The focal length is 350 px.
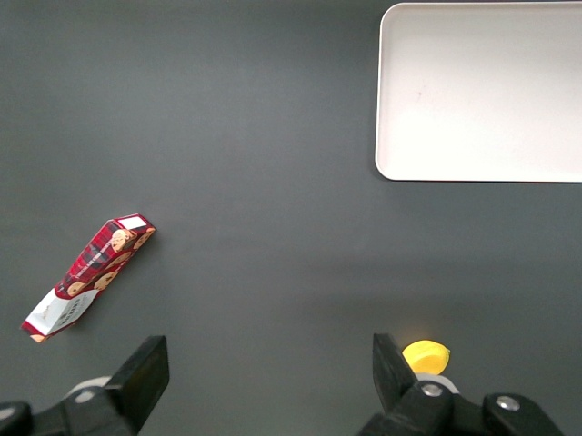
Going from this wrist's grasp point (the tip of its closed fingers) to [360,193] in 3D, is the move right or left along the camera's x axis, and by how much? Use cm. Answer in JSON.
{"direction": "right", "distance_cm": 11.8}

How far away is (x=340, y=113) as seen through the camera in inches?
21.03

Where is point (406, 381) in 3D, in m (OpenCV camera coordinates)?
(0.036, 0.050, 0.110)

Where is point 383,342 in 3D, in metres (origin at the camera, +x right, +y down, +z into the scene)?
(0.035, 0.047, 0.136)

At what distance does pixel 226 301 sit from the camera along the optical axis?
0.589 m

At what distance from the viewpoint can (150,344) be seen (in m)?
0.139

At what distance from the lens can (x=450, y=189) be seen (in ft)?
1.820

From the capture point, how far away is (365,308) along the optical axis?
588 millimetres

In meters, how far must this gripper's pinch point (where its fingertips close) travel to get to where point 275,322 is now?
0.447

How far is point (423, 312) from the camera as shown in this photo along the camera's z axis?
0.587 m

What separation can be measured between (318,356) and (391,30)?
1.733ft

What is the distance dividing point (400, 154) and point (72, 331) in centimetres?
61.5

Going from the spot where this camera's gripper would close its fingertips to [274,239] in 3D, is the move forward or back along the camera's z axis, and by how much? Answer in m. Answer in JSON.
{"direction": "forward", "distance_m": 0.407}

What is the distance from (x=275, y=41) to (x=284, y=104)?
3.55 inches

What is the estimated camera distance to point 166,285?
58.3 centimetres

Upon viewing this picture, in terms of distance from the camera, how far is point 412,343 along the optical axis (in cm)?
59.5

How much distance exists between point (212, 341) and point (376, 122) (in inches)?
17.66

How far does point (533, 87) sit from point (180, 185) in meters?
0.555

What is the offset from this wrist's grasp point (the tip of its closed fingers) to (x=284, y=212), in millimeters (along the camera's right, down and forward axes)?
(-3, -69, 399)

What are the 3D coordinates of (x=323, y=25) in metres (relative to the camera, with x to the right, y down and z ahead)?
(0.043, -0.288, 0.512)

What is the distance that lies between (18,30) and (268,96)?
378mm

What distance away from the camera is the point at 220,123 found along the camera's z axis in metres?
0.539
